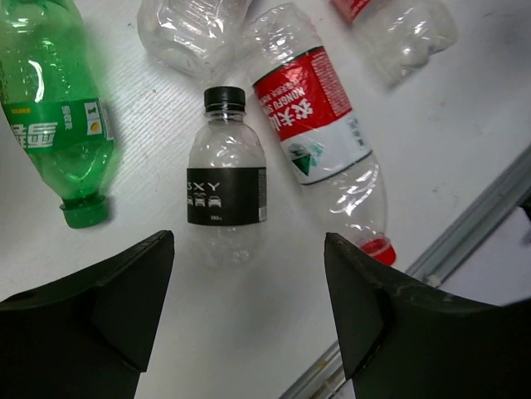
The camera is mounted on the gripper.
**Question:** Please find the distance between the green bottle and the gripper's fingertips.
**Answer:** 15.7cm

